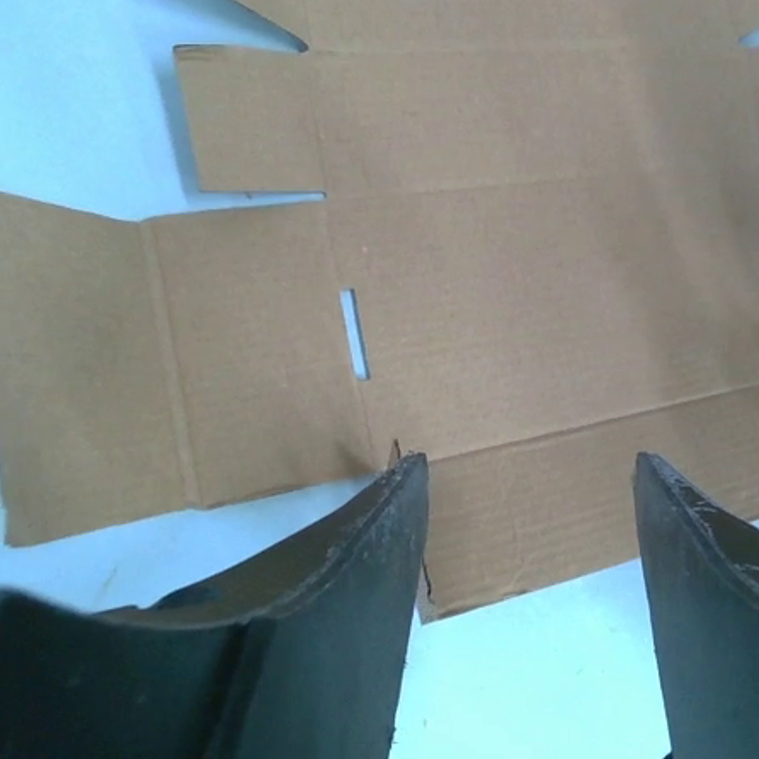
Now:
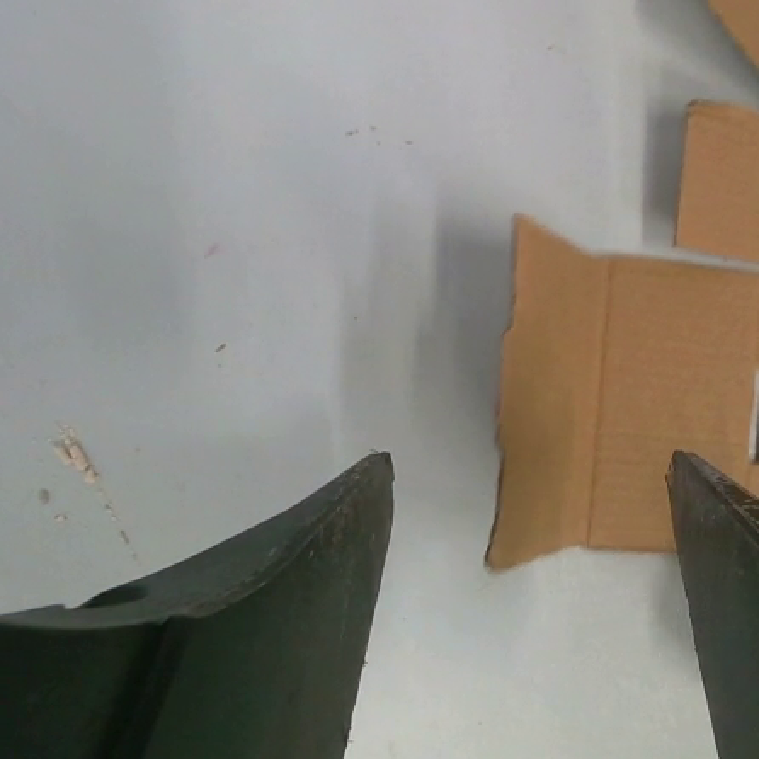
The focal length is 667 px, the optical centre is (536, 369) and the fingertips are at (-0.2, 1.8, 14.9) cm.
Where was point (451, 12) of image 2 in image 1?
out of view
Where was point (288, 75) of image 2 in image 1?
out of view
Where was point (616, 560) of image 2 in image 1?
[244, 509]
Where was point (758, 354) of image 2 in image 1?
[338, 276]
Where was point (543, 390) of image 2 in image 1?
[94, 371]
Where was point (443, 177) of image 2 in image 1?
out of view
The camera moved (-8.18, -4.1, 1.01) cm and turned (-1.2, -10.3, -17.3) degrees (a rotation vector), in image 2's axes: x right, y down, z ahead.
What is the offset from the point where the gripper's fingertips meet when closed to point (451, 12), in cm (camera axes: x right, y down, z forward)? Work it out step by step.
In image 1: out of view, so can't triangulate
Depth ≈ 19.3 cm
Right of the camera = (x − centre x) × depth ÷ focal length = (451 − 536) × 19.3 ÷ 667 = -2.5 cm
Down from the camera = (y − centre y) × depth ÷ focal length = (12 − 369) × 19.3 ÷ 667 = -10.3 cm
Offset = (right, down, depth) − fingertips = (-2.5, -10.3, 19.3) − (-0.2, 1.8, 14.9) = (-2.3, -12.1, 4.4) cm
Would the fingertips close on that exact spot? no
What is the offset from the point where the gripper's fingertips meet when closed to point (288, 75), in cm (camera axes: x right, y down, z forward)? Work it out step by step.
In image 1: out of view, so can't triangulate
Depth ≈ 18.5 cm
Right of the camera = (x − centre x) × depth ÷ focal length = (288 − 536) × 18.5 ÷ 667 = -6.9 cm
Down from the camera = (y − centre y) × depth ÷ focal length = (75 − 369) × 18.5 ÷ 667 = -8.2 cm
Offset = (right, down, depth) − fingertips = (-6.9, -8.2, 18.5) − (-0.2, 1.8, 14.9) = (-6.7, -10.0, 3.6) cm
Would the fingertips close on that exact spot? no
